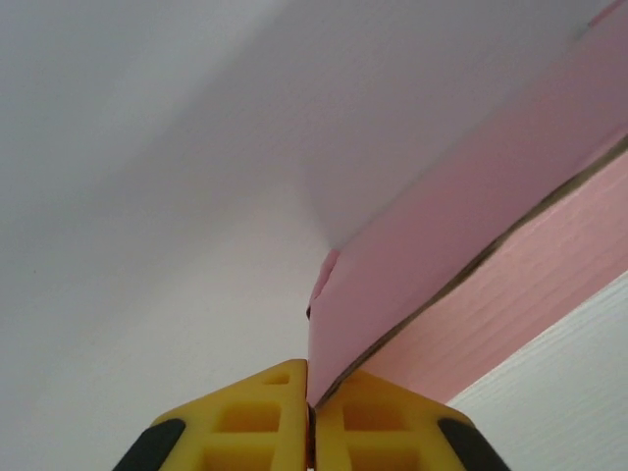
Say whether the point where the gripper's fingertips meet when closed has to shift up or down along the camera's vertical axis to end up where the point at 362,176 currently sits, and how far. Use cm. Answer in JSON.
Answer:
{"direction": "up", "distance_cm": 6.4}

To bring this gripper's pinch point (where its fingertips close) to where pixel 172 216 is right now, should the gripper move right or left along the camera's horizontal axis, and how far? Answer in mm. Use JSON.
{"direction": "left", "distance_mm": 76}

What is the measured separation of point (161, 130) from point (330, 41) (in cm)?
9.7

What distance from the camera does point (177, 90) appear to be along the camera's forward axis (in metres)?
0.20

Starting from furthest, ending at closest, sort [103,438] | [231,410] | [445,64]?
1. [103,438]
2. [445,64]
3. [231,410]

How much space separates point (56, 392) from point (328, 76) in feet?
0.79

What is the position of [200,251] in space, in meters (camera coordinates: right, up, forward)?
(-0.059, -0.009, 0.207)

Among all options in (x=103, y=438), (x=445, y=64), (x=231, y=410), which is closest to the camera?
(x=231, y=410)

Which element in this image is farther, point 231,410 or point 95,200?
point 95,200

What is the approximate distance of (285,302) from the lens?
20.7cm

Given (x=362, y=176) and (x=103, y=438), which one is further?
(x=103, y=438)

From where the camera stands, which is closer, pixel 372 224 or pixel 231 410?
pixel 231 410

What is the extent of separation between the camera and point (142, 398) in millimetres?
224

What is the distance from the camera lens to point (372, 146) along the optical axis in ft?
0.63

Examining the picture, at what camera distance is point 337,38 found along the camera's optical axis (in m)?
0.19

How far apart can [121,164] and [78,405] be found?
0.15 metres

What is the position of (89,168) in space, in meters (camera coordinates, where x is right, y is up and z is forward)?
(-0.120, 0.036, 0.207)

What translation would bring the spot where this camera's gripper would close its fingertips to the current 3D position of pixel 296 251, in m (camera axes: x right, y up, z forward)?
(-0.009, 0.026, 0.109)

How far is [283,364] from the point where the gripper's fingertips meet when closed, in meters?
0.01

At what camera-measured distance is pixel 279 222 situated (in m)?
0.20

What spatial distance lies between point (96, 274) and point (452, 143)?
0.667 feet

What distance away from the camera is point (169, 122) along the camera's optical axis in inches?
7.85

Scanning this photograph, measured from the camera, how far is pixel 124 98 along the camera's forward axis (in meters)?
0.20

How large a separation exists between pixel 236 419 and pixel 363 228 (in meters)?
0.14

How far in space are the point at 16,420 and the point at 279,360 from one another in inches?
6.72

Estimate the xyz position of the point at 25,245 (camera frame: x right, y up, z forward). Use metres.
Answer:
(-0.163, -0.006, 0.217)

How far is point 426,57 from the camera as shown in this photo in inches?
7.21
